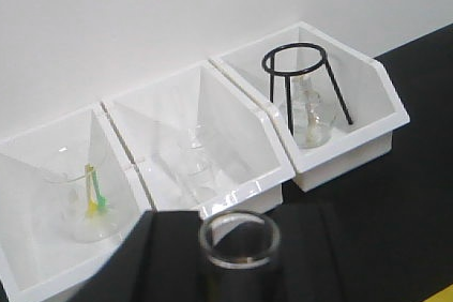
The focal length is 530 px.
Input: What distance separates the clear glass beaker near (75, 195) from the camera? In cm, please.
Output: 66.4 cm
